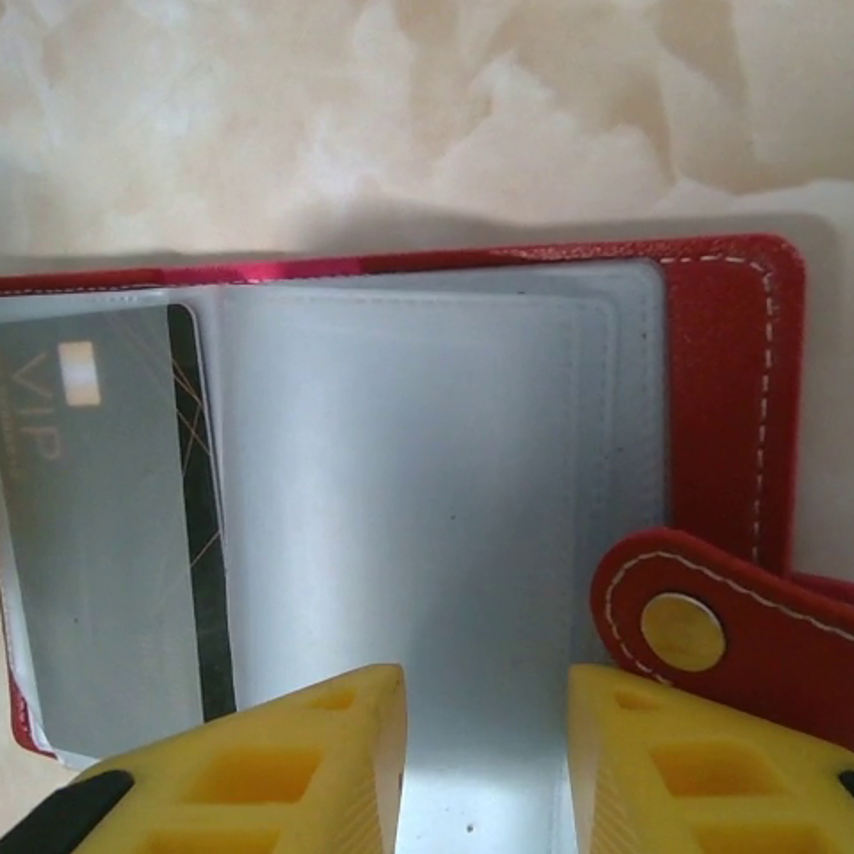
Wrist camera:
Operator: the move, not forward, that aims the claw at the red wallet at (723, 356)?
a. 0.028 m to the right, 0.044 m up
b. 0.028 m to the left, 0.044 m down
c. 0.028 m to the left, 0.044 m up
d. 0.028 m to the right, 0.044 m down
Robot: a
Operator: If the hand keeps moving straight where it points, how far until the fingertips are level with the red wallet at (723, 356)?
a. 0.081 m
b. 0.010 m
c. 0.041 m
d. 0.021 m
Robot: b
